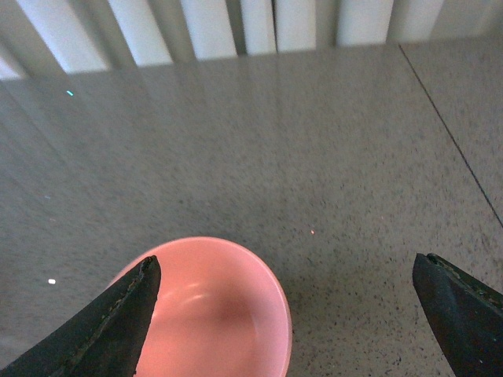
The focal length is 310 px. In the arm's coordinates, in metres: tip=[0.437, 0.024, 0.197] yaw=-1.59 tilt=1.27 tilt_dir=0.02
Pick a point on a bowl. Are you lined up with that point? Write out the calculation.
Bowl: pixel (221, 323)
Where the gripper would land if lowered straight down: (288, 357)
Gap right in the image ≈ -0.055 m
Gap up in the image ≈ 0.042 m
Image right, in the arm's axes = (cos(yaw), sin(yaw)) = (cos(-1.59), sin(-1.59)) = (-0.019, -1.000)
Image up, in the arm's axes = (-sin(yaw), cos(yaw)) = (1.000, -0.019)
Move = gap right · image right + gap up · image up = -0.055 · (-0.019, -1.000) + 0.042 · (1.000, -0.019) = (0.043, 0.054) m
Target = tip + move = (0.437, 0.024) + (0.043, 0.054) = (0.480, 0.078) m
Distance to move = √(0.043² + 0.054²) = 0.069 m
Lined up (within 0.02 m)? 0.069 ≥ 0.02, so no
